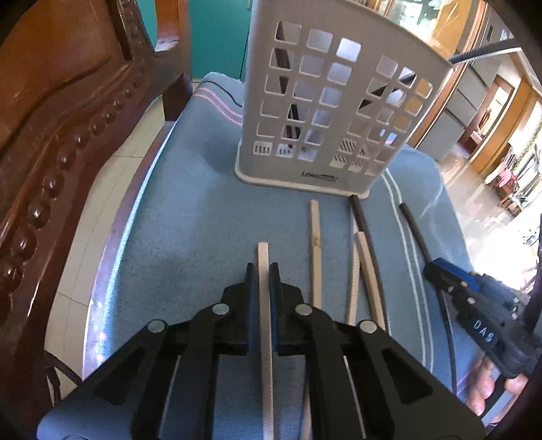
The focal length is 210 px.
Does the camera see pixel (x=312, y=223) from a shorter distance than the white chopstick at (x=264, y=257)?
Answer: no
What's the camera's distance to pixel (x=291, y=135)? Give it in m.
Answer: ~0.136 m
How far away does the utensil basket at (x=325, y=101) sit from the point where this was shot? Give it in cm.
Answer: ~10.9 cm
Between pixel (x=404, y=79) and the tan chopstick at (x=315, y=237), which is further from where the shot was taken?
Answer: the tan chopstick at (x=315, y=237)
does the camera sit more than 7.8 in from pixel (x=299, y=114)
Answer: no
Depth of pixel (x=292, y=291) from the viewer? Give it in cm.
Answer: ~9.2 cm
